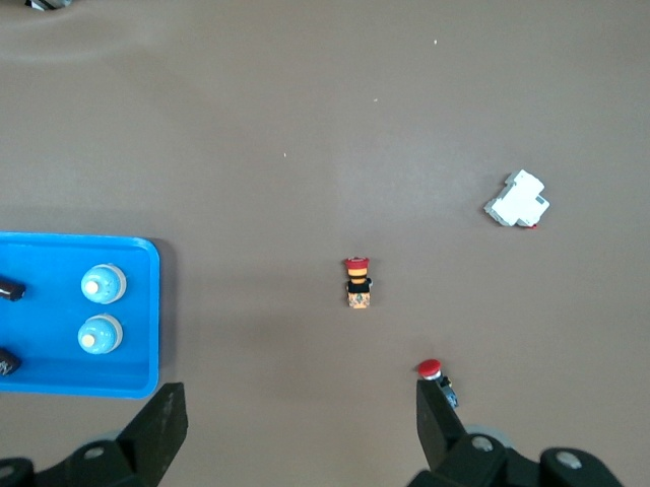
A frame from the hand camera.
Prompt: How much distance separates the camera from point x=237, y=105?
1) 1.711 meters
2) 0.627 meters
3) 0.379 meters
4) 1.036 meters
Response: 2) 0.627 meters

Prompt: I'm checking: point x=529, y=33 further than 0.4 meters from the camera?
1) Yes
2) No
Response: 1) Yes

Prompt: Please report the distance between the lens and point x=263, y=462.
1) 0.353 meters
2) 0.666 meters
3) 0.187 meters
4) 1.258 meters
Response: 2) 0.666 meters

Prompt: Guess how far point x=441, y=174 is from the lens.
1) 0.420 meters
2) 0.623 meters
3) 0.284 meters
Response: 2) 0.623 meters

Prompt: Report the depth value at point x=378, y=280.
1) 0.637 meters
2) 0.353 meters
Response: 1) 0.637 meters

